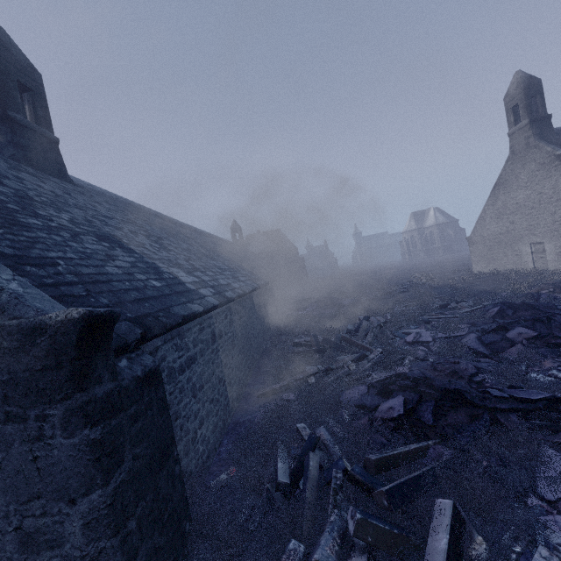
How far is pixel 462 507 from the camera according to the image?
3262 mm

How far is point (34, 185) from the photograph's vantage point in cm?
708

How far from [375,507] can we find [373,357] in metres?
5.33

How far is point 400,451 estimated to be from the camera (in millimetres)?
3957

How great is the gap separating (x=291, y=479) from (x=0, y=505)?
331 centimetres

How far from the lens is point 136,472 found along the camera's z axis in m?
2.79

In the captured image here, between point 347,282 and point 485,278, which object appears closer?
point 485,278

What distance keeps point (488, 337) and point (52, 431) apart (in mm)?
9452

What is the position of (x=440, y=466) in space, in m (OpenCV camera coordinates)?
(2.16, 2.51, 3.78)

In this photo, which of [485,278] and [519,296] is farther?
[485,278]

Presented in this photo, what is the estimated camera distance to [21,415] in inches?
94.5

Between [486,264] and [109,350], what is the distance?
2837cm

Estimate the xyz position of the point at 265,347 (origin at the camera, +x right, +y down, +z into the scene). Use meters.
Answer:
(-0.73, 3.17, 13.27)

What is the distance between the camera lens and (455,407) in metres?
4.73

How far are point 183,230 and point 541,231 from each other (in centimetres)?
2352

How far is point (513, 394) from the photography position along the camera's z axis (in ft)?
15.4

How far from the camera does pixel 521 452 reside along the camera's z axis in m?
3.76

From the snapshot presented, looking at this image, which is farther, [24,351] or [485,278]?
[485,278]

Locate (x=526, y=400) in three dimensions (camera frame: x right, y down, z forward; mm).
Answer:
(3992, 1943, 4555)

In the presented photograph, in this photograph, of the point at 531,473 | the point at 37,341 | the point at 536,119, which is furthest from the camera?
the point at 536,119

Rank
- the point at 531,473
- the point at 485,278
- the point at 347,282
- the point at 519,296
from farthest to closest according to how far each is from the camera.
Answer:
the point at 347,282
the point at 485,278
the point at 519,296
the point at 531,473

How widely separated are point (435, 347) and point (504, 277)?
15.1 metres

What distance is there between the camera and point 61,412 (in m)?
2.35
